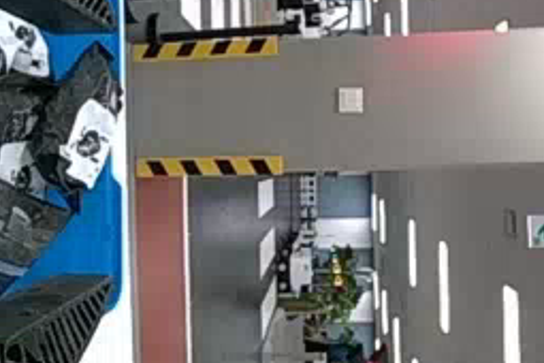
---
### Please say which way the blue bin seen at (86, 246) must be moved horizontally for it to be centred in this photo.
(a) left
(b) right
(b)

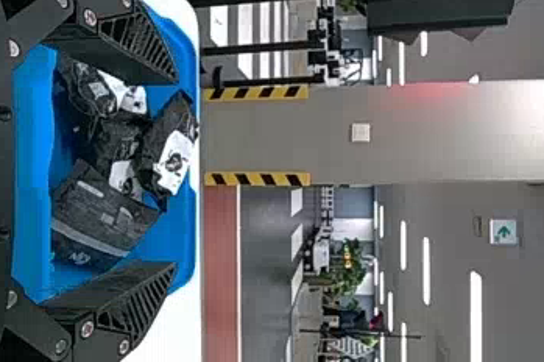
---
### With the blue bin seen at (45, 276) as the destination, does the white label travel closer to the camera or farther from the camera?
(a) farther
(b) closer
(b)

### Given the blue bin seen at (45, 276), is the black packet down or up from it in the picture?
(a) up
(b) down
(a)

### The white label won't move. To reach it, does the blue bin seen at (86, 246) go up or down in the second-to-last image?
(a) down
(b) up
(b)

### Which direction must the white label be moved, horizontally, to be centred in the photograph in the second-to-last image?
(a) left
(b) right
(b)

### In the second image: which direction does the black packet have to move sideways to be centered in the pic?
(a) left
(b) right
(b)

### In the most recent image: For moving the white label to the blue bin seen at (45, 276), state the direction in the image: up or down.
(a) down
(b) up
(a)

